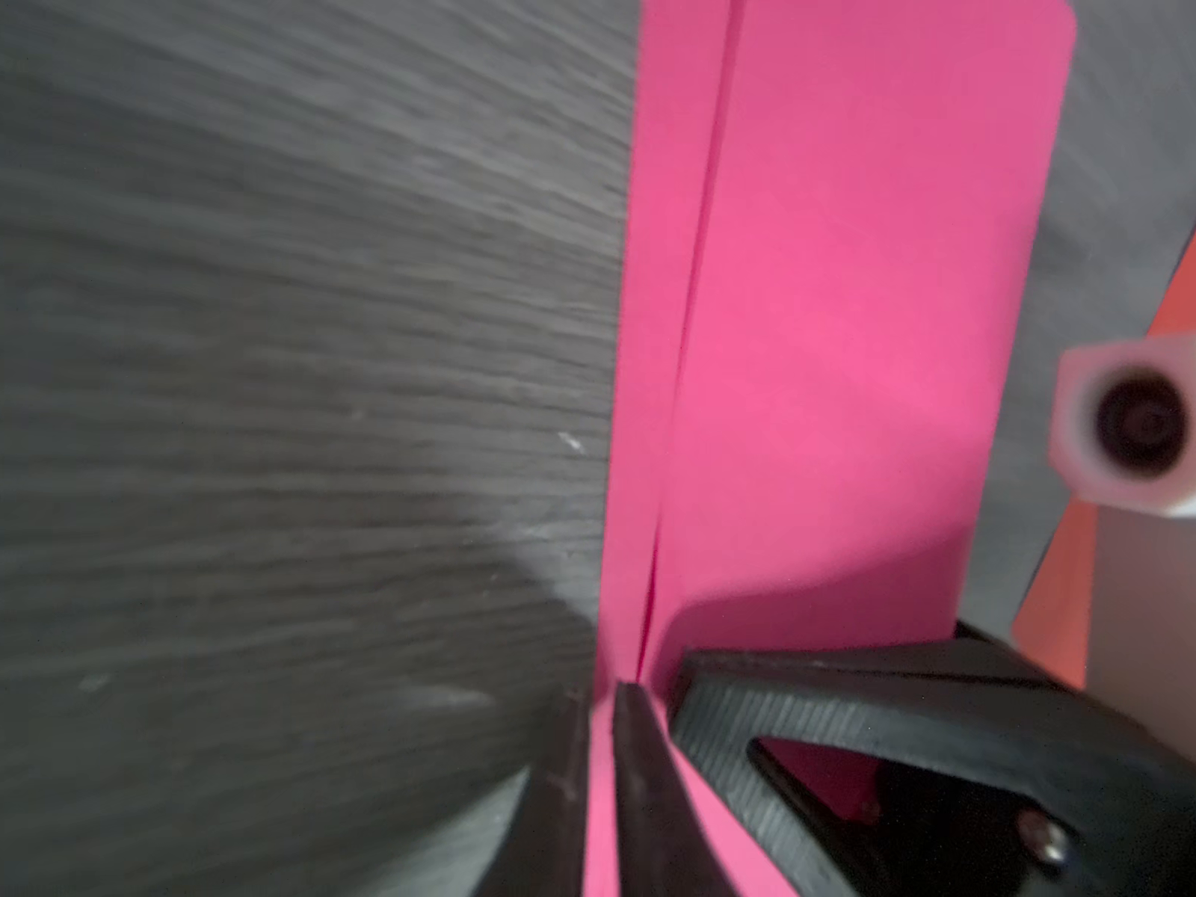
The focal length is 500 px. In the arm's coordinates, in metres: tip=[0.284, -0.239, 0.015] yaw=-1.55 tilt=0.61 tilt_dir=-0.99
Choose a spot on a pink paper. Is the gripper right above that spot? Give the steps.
Pink paper: pixel (795, 478)
Where the gripper would land: (589, 716)
Gap right in the image ≈ 0.043 m
Gap up in the image ≈ 0.040 m
Image right, in the arm's axes = (cos(yaw), sin(yaw)) = (cos(-1.55), sin(-1.55)) = (0.021, -1.000)
Image up, in the arm's axes = (-sin(yaw), cos(yaw)) = (1.000, 0.021)
Move = gap right · image right + gap up · image up = 0.043 · (0.021, -1.000) + 0.040 · (1.000, 0.021) = (0.041, -0.042) m
Target = tip + move = (0.284, -0.239) + (0.041, -0.042) = (0.325, -0.281) m
Distance to move = √(0.041² + (-0.042)²) = 0.059 m
Lined up (within 0.02 m)? 0.059 ≥ 0.02, so no
